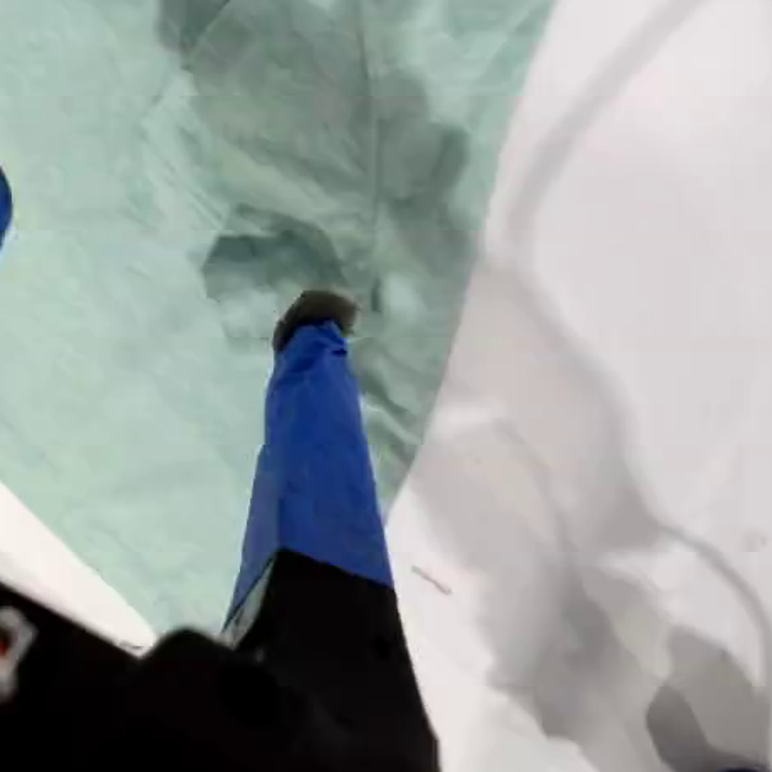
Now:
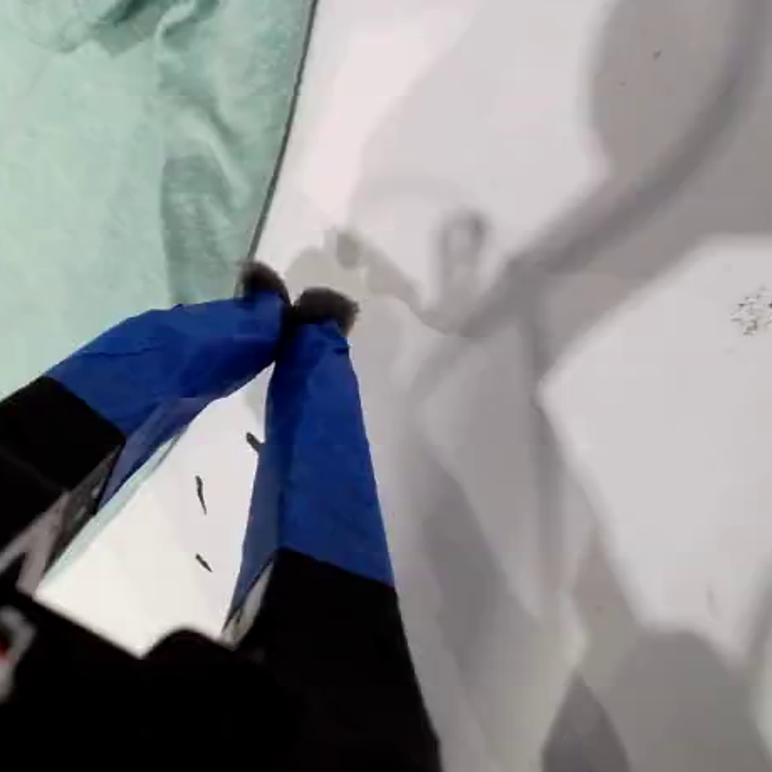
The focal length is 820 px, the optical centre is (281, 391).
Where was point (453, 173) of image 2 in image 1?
[599, 357]
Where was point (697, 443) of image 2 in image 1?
[763, 501]
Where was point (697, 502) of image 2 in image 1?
[763, 529]
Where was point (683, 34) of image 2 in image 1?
[753, 296]
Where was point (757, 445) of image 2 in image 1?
out of view
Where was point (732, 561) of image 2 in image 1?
out of view
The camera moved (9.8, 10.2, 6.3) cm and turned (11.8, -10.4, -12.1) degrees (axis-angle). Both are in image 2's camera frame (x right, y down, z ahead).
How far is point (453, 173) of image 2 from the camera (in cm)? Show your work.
In image 1: (599, 357)
Lens distortion: small
Corrected for the turn = (599, 357) rotated by (-11.8, 10.4, 12.1) degrees = (776, 624)
Parallax in y = 624 − 173 = 451 px
Pixels from centre = 624 − 391 = 233 px
Depth = (focal length × move down − pixels from centre × move ahead) / parallax = (820 × 10.2 − 233 × 6.3) / 451 = (8364 − 1467.9) / 451 = 6896.1 / 451 = 15.3 cm
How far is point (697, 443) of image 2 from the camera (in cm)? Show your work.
In image 1: (763, 501)
Lens distortion: small
Corrected for the turn = (763, 501) rotated by (-11.8, 10.4, 12.1) degrees = (972, 850)
Parallax in y = 850 − 443 = 407 px
Pixels from centre = 850 − 391 = 459 px
Depth = (focal length × move down − pixels from centre × move ahead) / parallax = (820 × 10.2 − 459 × 6.3) / 407 = (8364 − 2891.7) / 407 = 5472.3 / 407 = 13.4 cm
